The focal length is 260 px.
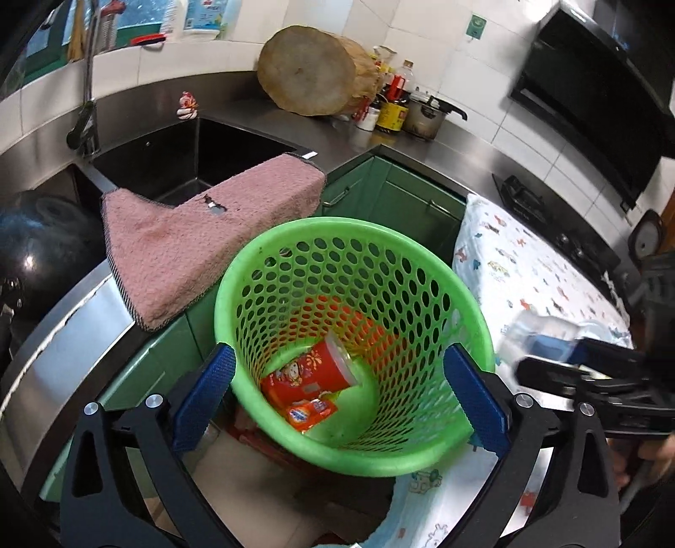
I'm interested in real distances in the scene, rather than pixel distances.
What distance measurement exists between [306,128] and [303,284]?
483 millimetres

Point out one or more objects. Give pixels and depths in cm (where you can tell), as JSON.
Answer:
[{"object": "round chopping block", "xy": [307, 71], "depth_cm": 59.5}, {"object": "dark sink", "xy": [176, 156], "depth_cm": 52.0}, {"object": "orange packet", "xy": [310, 412], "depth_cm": 33.7}, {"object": "pink towel", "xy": [202, 240], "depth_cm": 25.2}, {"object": "red paper cup", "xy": [320, 367]}, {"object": "green perforated basket", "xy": [270, 244], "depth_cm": 25.1}]

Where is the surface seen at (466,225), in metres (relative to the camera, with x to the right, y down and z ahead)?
(0.276, -0.102, 0.514)

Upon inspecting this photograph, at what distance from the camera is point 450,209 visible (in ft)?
2.393

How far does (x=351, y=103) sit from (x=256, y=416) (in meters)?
0.743

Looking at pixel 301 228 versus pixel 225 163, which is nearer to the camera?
pixel 301 228

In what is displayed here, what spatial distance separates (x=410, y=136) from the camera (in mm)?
901

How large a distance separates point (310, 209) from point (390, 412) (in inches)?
13.72

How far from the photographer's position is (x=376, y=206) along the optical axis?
83.4 centimetres

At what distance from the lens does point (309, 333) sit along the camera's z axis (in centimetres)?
42.4

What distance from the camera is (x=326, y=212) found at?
1.944 ft

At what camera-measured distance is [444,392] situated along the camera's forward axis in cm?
23.9

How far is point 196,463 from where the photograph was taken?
1.829ft

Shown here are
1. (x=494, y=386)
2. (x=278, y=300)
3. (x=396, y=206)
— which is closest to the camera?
(x=494, y=386)

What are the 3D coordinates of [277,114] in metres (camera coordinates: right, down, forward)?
(-0.185, -0.466, 0.655)

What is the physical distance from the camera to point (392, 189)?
0.776m

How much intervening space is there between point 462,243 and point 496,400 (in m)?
0.471

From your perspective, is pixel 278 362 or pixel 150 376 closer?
pixel 150 376
